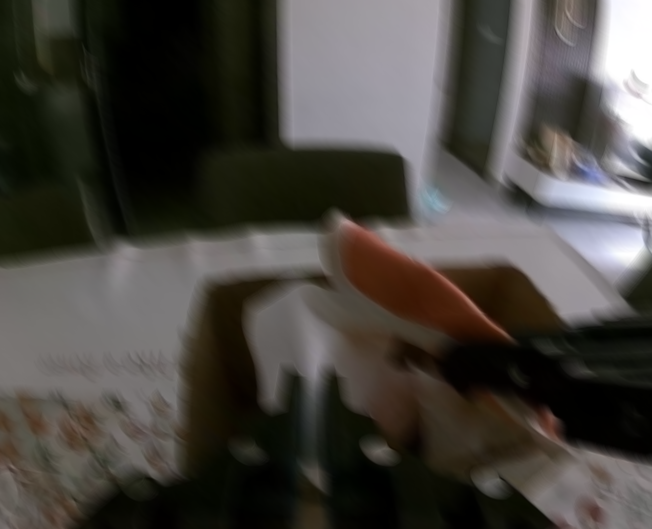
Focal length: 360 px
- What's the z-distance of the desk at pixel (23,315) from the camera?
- 15.4 in
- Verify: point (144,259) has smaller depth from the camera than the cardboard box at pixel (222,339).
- no
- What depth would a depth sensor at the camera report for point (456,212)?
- 89.9 in
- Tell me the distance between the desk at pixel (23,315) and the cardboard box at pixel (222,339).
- 15.7 in
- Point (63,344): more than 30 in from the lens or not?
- no
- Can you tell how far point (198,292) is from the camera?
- 17.6 in
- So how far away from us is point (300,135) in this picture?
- 51.1 in
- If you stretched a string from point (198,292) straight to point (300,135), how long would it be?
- 39.4 in
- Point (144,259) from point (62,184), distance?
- 9.7 in
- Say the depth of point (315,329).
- 5.2 in
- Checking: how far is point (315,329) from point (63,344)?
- 15.9 in
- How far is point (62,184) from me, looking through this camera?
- 20.4 in
